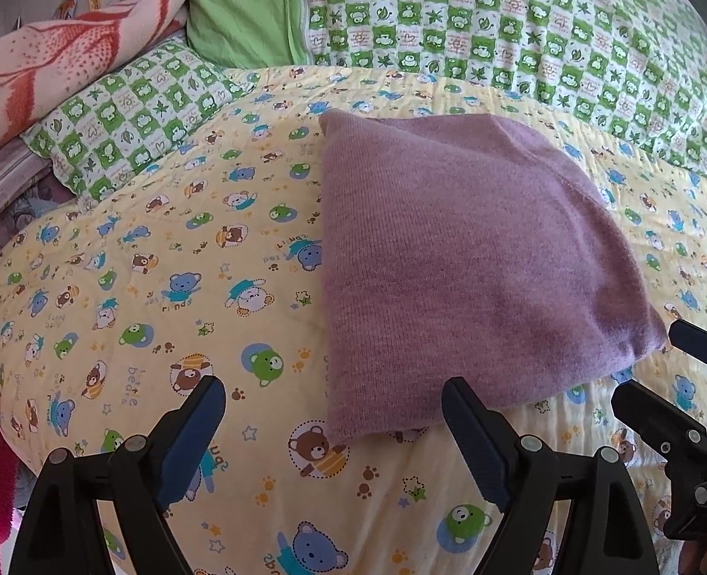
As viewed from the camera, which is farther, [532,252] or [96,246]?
[96,246]

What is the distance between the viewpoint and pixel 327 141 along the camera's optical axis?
25.9 centimetres

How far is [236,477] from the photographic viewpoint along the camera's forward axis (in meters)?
0.134

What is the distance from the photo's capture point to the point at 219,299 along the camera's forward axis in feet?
0.716

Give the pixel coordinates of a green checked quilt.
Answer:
(539, 24)

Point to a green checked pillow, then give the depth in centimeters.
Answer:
(138, 113), 33.8 centimeters

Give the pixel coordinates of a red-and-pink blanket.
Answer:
(39, 74)

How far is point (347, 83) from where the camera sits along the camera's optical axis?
44.2cm

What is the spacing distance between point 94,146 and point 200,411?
468 millimetres

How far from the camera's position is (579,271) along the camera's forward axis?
157mm

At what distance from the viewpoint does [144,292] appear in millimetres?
221

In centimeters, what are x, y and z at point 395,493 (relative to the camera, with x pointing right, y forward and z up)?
(2.3, 13.0, -10.4)

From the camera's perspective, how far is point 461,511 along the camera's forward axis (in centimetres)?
12.1

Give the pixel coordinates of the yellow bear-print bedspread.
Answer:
(138, 284)

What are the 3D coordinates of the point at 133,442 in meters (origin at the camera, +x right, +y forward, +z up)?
(-0.060, 0.060, -0.042)

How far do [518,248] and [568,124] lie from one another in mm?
433

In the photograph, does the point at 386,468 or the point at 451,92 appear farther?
the point at 451,92

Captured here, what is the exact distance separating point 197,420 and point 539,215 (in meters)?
0.216

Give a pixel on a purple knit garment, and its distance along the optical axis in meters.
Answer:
[465, 269], 0.157 meters

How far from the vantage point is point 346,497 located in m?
0.130

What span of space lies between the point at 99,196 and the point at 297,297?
374 mm

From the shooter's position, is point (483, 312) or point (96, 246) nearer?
point (483, 312)
